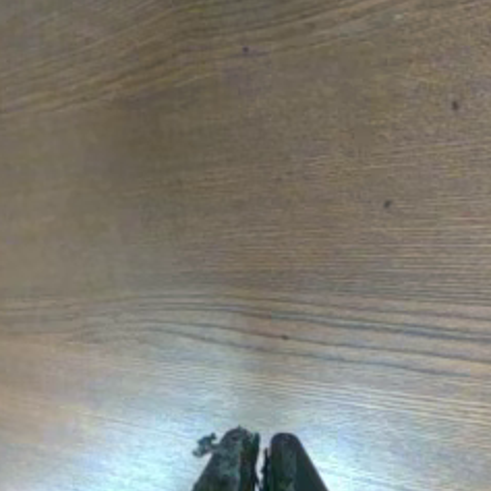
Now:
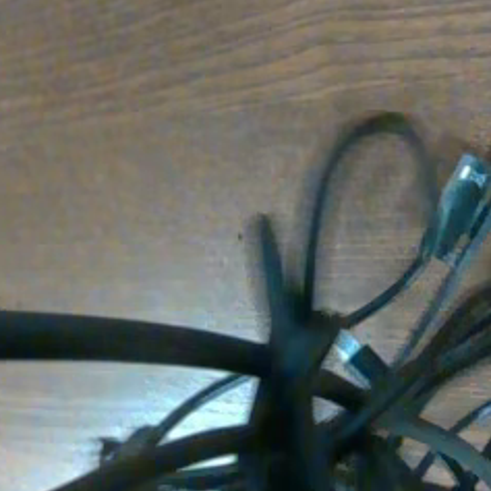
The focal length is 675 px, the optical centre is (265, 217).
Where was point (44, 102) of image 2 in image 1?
[45, 97]
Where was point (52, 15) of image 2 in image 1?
[49, 40]
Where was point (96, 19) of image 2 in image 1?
[72, 42]
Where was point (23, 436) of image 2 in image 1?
[37, 331]
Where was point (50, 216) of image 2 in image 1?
[50, 172]
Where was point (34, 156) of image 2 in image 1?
[40, 133]
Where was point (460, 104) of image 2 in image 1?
[252, 84]
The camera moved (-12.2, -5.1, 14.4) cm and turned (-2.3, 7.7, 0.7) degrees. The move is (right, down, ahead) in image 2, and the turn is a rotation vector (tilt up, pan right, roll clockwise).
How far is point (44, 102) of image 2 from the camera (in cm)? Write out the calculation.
In image 1: (45, 97)
Lens distortion: small
With the camera's turn undone = (45, 97) rotated by (2.3, -7.7, -0.7) degrees = (-65, 65)
Shift in x = -65 - 44 = -109 px
Pixels from centre = -65 - 265 = -330 px
Depth = (focal length * move right - pixels from centre * move ahead) / shift = (675 * (-12.2) - (-330) * 14.4) / (-109) = (-8235 - (-4752)) / (-109) = -3483 / (-109) = 32.0 cm
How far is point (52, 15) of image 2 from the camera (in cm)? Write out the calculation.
In image 1: (49, 40)
Lens distortion: small
With the camera's turn undone = (49, 40) rotated by (2.3, -7.7, -0.7) degrees = (-62, 3)
Shift in x = -62 - 52 = -114 px
Pixels from centre = -62 - 265 = -327 px
Depth = (focal length * move right - pixels from centre * move ahead) / shift = (675 * (-12.2) - (-327) * 14.4) / (-114) = (-8235 - (-4708.8)) / (-114) = -3526.2 / (-114) = 30.9 cm
